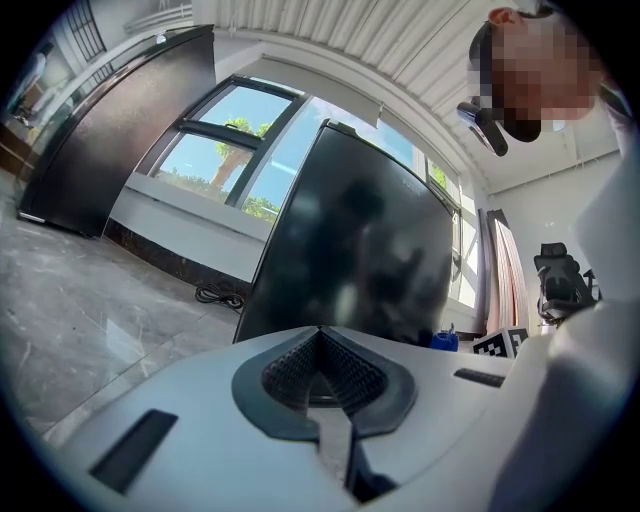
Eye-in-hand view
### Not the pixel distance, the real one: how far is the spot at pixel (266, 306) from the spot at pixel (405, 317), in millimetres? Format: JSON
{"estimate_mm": 234}

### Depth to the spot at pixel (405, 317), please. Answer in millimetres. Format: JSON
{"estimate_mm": 238}

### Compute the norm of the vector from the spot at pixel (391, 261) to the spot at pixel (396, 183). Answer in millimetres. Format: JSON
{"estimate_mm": 151}

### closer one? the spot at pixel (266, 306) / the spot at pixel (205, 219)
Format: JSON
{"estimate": "spot at pixel (266, 306)"}

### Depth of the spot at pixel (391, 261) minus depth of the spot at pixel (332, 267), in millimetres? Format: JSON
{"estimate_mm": 32}

